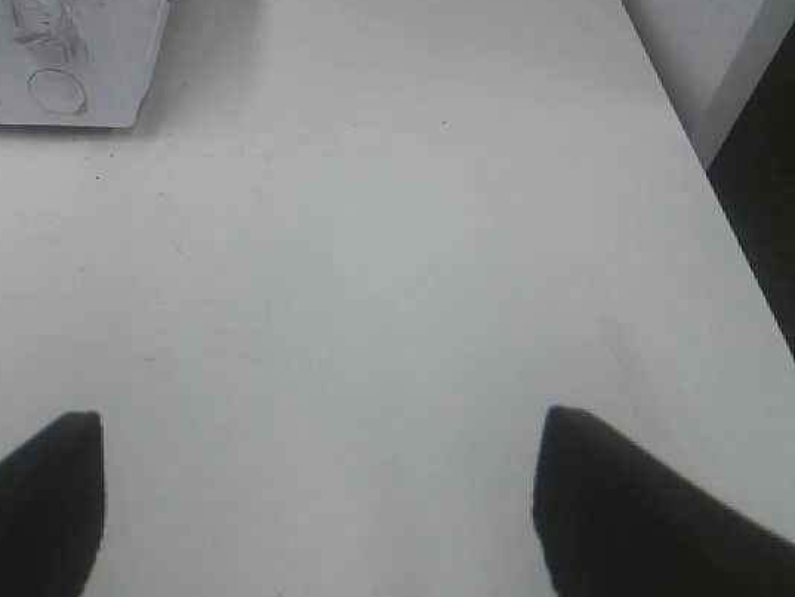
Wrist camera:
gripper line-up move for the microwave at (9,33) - Left by 17.6 cm; up by 4.6 cm.
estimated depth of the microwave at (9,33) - 44.0 cm.
